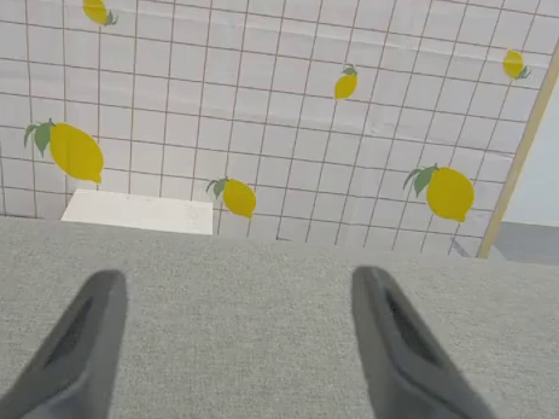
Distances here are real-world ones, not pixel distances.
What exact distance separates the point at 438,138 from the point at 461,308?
0.60m

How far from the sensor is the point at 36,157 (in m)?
0.89

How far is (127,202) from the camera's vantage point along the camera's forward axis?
36.31 inches

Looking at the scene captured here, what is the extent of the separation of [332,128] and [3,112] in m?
0.50

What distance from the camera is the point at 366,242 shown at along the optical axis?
1.02 metres

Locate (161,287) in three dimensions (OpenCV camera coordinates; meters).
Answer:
(-0.073, 0.047, 0.352)

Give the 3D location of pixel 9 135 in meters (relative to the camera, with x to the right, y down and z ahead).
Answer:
(-0.415, -0.115, 0.872)

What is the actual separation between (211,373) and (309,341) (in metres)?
0.06

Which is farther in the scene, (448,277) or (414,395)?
(448,277)

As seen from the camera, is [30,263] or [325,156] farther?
[325,156]

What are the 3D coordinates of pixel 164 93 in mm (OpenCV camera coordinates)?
(-171, -172, 868)

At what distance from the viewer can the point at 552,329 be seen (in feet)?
1.26

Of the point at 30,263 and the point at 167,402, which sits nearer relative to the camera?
the point at 167,402

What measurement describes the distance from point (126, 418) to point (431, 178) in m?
0.80

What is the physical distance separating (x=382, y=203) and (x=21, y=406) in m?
0.93

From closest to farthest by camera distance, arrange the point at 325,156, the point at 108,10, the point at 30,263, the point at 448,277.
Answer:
the point at 30,263
the point at 448,277
the point at 108,10
the point at 325,156

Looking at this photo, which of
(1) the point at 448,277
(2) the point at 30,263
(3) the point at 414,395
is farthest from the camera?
(1) the point at 448,277

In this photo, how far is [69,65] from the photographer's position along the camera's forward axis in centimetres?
83.4

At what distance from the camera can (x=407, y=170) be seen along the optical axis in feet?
3.17

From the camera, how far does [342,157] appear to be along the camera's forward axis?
3.103 ft

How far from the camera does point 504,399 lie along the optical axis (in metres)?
0.31

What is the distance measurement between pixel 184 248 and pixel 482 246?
2.468 ft

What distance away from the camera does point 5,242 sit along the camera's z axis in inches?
15.15
